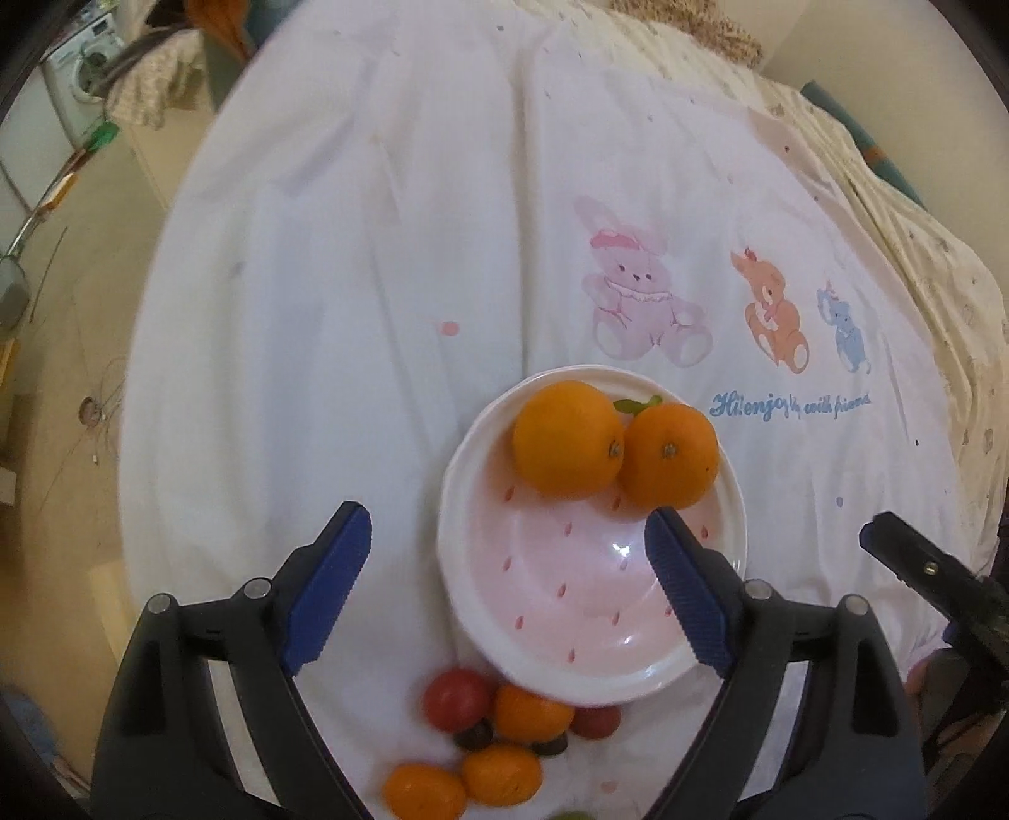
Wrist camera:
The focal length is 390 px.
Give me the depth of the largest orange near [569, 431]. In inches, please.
7.2 inches
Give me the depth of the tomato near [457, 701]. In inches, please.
5.8 inches
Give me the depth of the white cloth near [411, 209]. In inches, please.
9.7 inches
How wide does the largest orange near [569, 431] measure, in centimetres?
5.6 centimetres
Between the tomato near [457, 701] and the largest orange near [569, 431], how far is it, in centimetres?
14.5 centimetres
